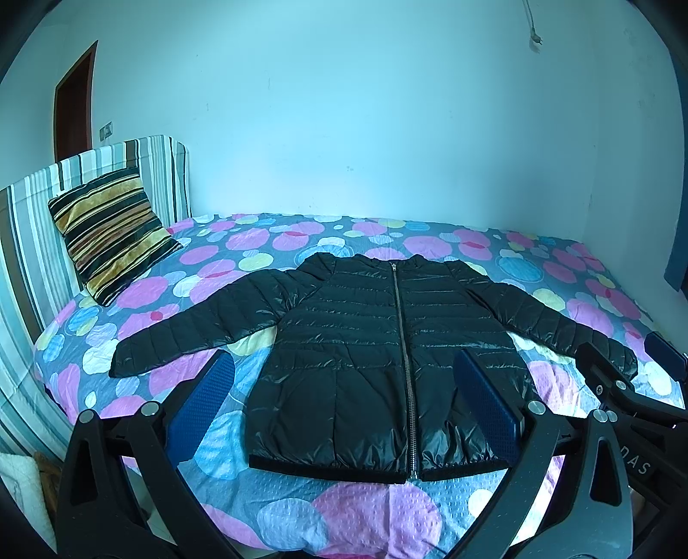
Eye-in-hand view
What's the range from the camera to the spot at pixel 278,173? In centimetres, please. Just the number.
100.7
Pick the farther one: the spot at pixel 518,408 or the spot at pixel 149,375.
spot at pixel 149,375
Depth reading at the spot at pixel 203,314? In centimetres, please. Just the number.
48.0
